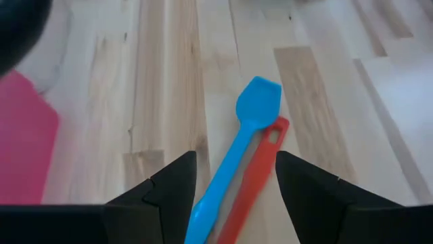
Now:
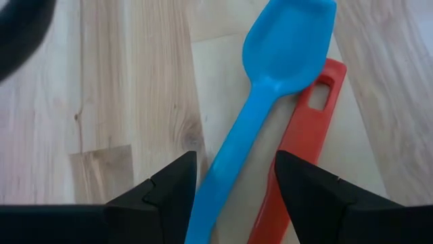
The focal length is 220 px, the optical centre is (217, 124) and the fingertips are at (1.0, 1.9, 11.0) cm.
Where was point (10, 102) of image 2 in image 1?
[85, 117]
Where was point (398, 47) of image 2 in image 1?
[319, 111]
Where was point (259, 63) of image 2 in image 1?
[245, 111]
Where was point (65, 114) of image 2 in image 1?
[122, 128]
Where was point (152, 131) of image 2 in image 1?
[177, 143]
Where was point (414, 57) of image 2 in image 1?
[327, 117]
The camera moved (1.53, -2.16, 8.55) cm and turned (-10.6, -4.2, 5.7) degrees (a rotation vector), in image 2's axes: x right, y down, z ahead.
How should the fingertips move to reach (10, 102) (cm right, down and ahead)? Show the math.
Same point in image 1: (85, 117)
Lens distortion: small
Corrected for the turn = (85, 117) rotated by (10.6, 4.2, -5.7) degrees = (102, 89)
Parallax in x = 102 - 10 = 92 px
Pixels from centre = 102 - 217 = -115 px
Depth = (focal length * move right - pixels from centre * move ahead) / parallax = (220 * 1.53 - (-115) * 8.55) / 92 = (336.6 - (-983.25)) / 92 = 1319.85 / 92 = 14.3 cm
Right of the camera ≈ -13.7 cm
Down from the camera ≈ -1.4 cm
From the fingertips = (right, down, depth) - fingertips = (-13.7, -1.4, 14.3) - (1.0, 1.9, 11.0) = (-14.7, -3.3, 3.3) cm
Between the fingers? no
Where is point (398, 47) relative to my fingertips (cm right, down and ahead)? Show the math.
Same point in image 1: (319, 111)
Lens distortion: small
Corrected for the turn = (319, 111) rotated by (10.6, 4.2, -5.7) degrees = (339, 56)
Parallax in x = 339 - 398 = -59 px
Pixels from centre = 339 - 217 = 122 px
Depth = (focal length * move right - pixels from centre * move ahead) / parallax = (220 * 1.53 - 122 * 8.55) / (-59) = (336.6 - 1043.1) / (-59) = -706.5 / (-59) = 12.0 cm
Right of the camera = (x - centre x) * depth / focal length = (398 - 217) * 12.0 / 220 = 9.9 cm
Down from the camera = (y - centre y) * depth / focal length = (47 - 124) * 12.0 / 220 = -4.2 cm
From the fingertips = (right, down, depth) - fingertips = (9.9, -4.2, 12.0) - (1.0, 1.9, 11.0) = (8.9, -6.1, 1.0) cm
Between the fingers? no
